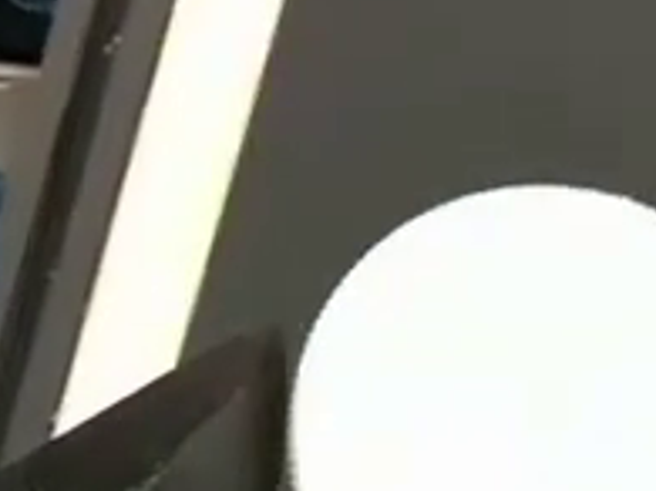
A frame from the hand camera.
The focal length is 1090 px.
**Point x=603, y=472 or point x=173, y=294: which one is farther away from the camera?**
Point x=173, y=294

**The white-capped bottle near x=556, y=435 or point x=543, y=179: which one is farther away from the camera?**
Point x=543, y=179

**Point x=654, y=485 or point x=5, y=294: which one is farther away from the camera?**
Point x=5, y=294

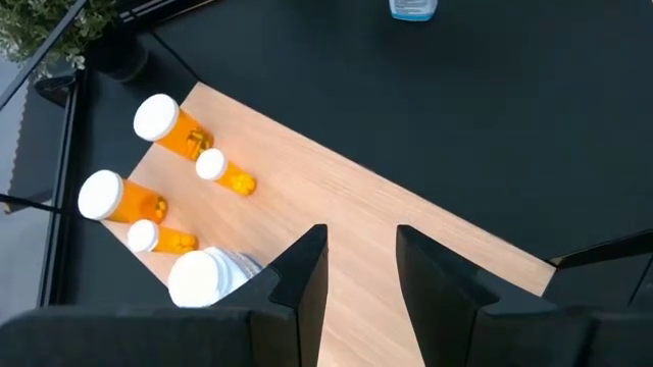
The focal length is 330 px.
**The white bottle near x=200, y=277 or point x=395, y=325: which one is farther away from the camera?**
Point x=395, y=325

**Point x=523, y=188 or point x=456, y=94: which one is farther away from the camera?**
Point x=456, y=94

